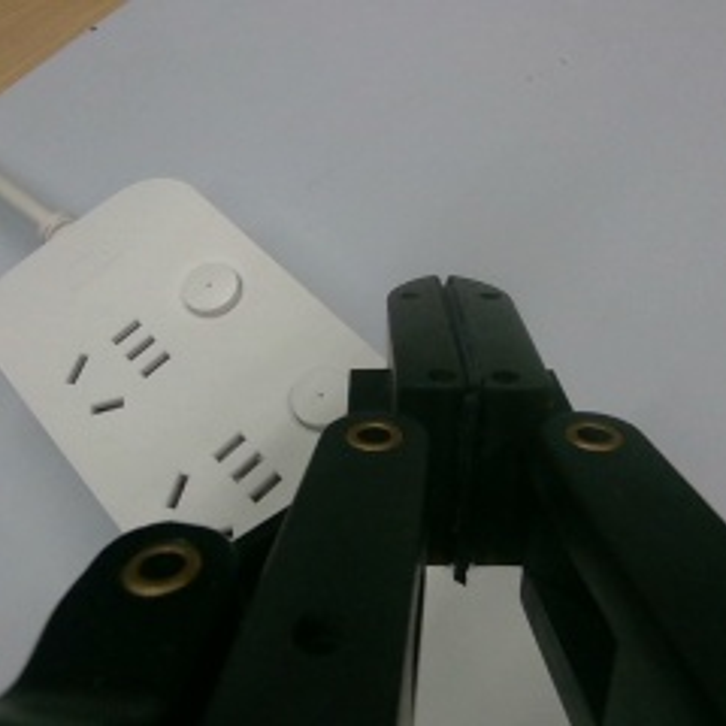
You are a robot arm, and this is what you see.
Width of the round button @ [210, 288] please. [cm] That'd be about 1.4 cm.
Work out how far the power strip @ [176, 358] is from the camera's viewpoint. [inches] I'd say 6.1 in.
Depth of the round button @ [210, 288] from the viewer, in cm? The depth is 16.1 cm.
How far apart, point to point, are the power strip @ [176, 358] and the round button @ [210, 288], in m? My estimate is 0.019 m.
